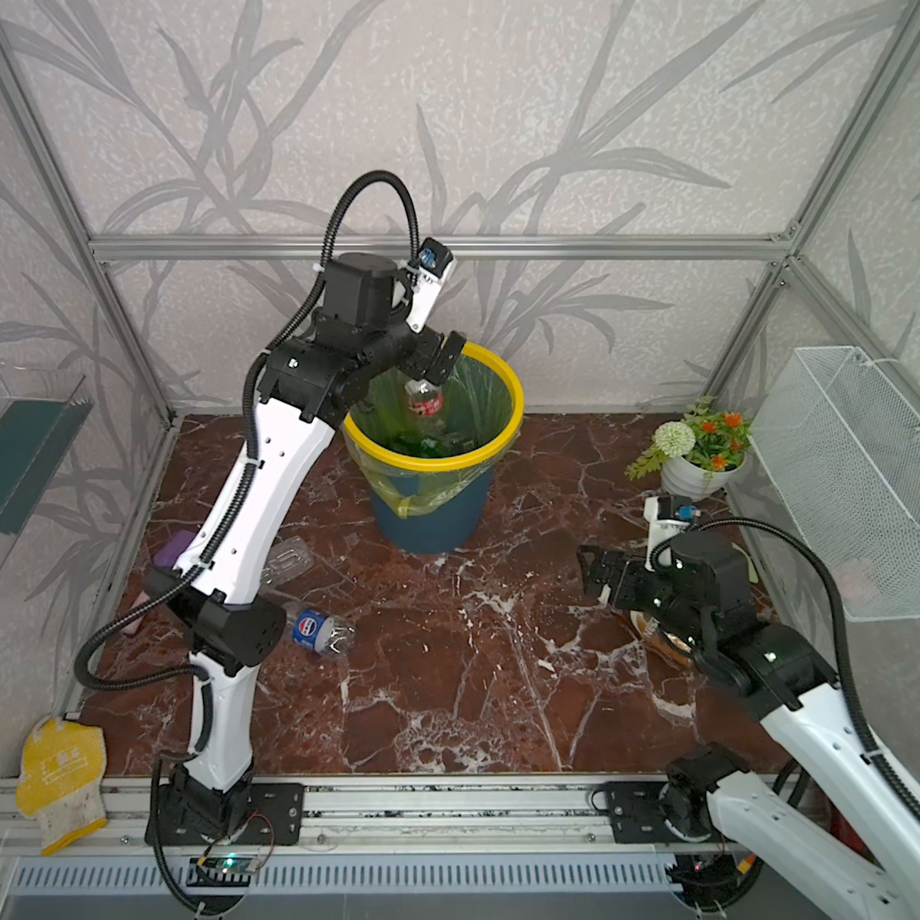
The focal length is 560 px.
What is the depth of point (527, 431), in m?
1.219
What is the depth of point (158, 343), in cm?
113.7
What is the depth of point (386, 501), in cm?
85.7
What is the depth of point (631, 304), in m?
1.097
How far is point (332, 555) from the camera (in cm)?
101.4
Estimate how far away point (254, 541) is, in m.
0.496
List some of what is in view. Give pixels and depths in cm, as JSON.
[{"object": "potted artificial flower plant", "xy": [693, 455], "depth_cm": 99.9}]
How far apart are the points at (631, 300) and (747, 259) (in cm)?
20.1
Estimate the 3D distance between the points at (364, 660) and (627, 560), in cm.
44.5
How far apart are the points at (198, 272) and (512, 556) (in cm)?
76.5
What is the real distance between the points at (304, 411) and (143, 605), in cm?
20.7
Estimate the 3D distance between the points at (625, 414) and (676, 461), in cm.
26.1
